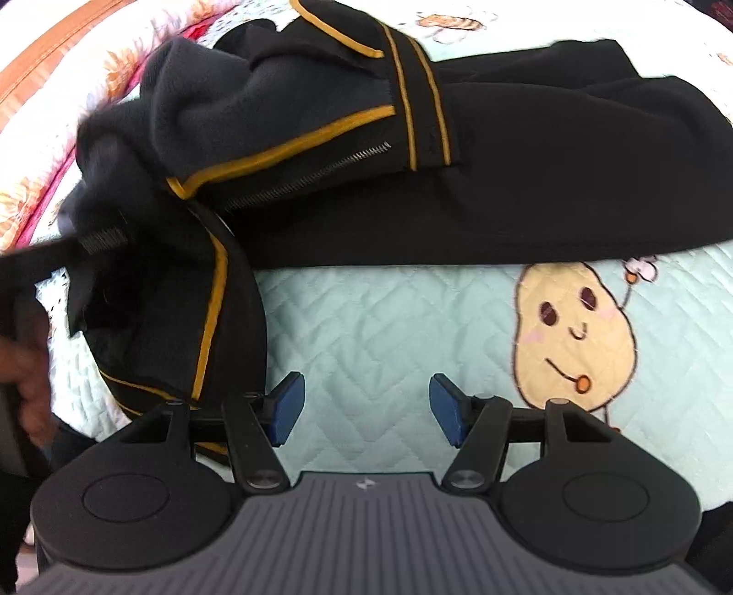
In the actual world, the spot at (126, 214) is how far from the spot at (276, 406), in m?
0.135 m
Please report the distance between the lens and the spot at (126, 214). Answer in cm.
14.4 cm
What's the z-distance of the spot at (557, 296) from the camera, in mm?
174 mm
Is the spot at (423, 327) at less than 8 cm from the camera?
No
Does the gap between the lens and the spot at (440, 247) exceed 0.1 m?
Yes
